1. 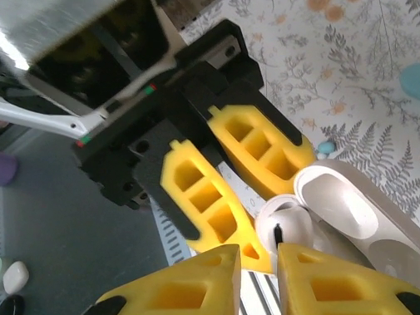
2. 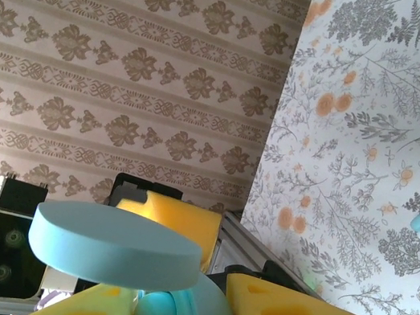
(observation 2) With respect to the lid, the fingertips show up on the right side of the frame.
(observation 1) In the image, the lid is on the right.
